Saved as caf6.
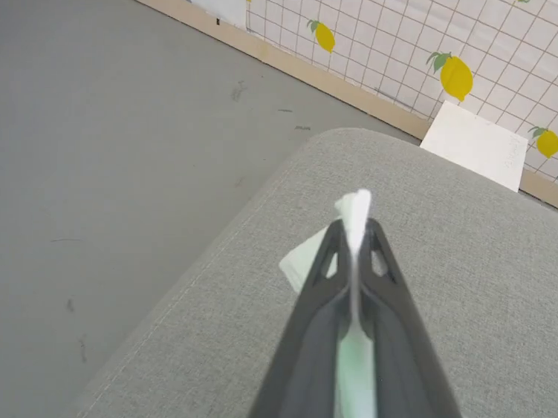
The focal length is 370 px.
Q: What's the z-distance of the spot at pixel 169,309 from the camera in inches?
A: 11.1
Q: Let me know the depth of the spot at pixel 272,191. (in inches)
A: 13.9
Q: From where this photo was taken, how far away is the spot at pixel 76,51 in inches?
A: 41.1
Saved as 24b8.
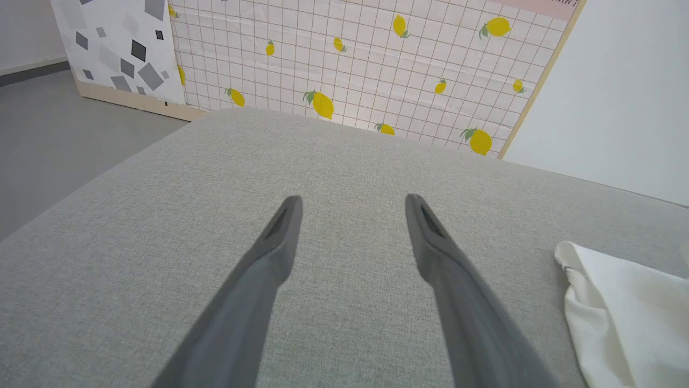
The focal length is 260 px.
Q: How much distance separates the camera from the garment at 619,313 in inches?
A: 9.1
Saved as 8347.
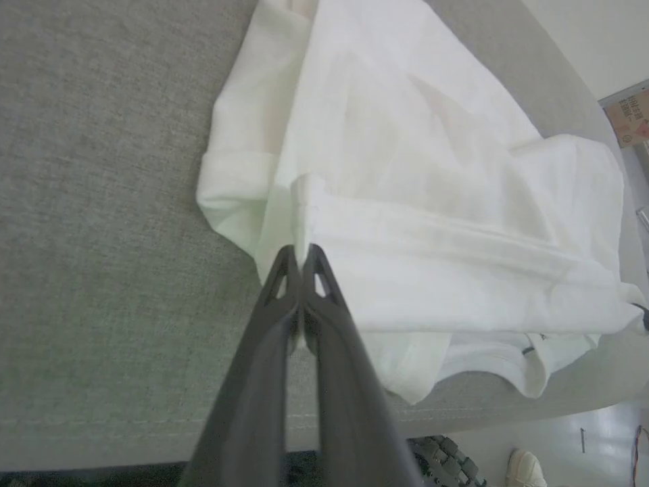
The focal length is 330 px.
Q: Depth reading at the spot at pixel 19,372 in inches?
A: 3.8
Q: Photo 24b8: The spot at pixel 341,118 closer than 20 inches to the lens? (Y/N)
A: N.
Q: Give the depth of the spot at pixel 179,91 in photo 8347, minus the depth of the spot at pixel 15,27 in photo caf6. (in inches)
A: -37.5
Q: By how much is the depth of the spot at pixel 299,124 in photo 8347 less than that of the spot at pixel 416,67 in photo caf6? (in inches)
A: 26.7
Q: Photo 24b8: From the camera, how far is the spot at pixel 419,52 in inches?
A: 33.1
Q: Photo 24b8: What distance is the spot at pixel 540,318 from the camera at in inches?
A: 8.6
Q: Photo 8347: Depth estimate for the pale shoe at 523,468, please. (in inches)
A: 38.7
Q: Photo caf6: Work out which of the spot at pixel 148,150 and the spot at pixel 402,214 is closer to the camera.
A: spot at pixel 402,214
